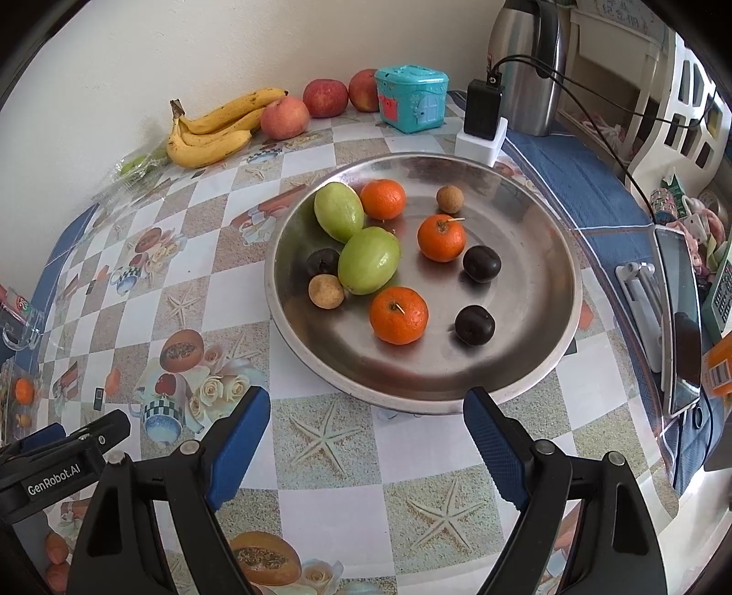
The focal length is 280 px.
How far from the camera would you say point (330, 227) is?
0.215m

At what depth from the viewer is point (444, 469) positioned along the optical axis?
14.6cm

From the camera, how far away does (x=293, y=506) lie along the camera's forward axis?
14.2 cm

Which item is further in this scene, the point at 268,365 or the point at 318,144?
the point at 318,144

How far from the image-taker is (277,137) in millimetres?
334

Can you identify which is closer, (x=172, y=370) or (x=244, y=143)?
(x=172, y=370)

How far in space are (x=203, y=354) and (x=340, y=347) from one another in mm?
115

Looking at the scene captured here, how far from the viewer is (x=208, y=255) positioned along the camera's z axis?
250 millimetres

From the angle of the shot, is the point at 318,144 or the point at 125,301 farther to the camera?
the point at 318,144

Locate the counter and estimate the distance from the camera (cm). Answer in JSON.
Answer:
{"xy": [330, 508], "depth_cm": 14.1}

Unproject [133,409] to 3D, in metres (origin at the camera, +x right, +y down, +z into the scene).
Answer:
(-0.208, 0.085, 0.178)

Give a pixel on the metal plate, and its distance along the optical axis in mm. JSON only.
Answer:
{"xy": [540, 366], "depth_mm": 135}

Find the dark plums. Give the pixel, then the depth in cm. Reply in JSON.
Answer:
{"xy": [475, 325], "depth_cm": 16.6}

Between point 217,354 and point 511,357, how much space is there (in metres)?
0.216

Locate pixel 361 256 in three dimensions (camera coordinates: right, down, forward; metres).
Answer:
(-0.002, -0.038, 0.181)

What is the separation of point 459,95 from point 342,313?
1.590 ft

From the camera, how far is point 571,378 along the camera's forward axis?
0.158 metres

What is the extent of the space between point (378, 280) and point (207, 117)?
0.432 m

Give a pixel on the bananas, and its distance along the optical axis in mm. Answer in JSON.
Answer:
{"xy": [209, 127], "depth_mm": 340}

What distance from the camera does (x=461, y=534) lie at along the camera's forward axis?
0.401ft

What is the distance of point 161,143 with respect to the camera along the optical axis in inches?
13.61
